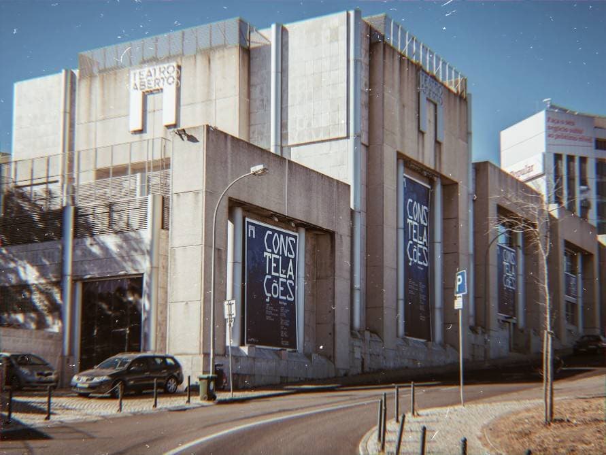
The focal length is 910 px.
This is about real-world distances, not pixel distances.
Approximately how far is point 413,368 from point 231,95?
659 inches

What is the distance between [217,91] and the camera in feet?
156

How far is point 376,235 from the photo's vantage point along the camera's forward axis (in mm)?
46781

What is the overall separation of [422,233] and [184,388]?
23.6 metres

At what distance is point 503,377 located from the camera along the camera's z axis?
123 feet

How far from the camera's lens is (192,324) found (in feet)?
108

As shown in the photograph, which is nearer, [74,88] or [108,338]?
[108,338]

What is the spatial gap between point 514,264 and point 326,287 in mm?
26303

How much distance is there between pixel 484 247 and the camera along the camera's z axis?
2281 inches

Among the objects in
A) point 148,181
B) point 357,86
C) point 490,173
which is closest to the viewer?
point 148,181

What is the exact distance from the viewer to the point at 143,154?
40.5 metres

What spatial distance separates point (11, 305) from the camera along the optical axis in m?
38.9

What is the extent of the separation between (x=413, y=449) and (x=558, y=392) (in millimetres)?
13395

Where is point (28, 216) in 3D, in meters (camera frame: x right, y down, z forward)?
(-11.76, -0.47, 39.16)

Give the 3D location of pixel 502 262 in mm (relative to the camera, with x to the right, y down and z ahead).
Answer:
(13458, 2335, 61438)

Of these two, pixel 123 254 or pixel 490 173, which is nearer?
pixel 123 254

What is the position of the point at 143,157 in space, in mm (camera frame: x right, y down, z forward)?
(-7151, -3134, 40844)

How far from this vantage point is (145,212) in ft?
117

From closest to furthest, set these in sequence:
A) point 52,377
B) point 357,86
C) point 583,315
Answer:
point 52,377 → point 357,86 → point 583,315

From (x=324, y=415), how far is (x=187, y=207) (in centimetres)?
1289

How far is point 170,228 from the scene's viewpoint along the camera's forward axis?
3422 centimetres

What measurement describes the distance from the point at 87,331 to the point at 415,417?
1864 cm

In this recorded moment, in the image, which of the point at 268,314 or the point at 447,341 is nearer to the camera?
the point at 268,314
